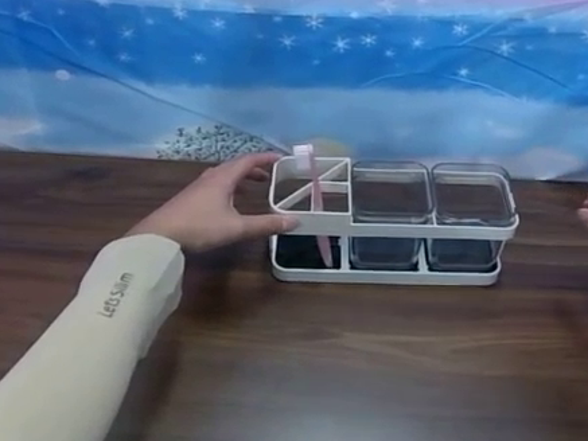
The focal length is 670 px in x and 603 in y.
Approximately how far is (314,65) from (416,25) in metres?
0.12

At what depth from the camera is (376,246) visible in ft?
2.25

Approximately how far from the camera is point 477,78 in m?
0.71

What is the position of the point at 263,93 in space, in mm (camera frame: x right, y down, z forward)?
(-33, -154, 721)

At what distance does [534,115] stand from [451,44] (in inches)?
5.48

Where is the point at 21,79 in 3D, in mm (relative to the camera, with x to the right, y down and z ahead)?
(-295, -171, 737)

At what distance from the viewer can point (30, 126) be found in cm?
78.5

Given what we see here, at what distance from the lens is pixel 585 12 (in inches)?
24.98

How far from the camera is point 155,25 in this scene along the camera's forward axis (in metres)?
0.66

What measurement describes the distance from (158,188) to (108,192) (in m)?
0.05

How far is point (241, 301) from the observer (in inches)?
26.24

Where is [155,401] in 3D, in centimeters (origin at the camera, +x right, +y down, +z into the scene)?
(-11.2, 16.1, 59.2)

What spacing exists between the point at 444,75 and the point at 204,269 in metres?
0.34

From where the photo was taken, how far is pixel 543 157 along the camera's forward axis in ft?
2.48

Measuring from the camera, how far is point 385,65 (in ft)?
2.26

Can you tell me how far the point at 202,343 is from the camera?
631 millimetres
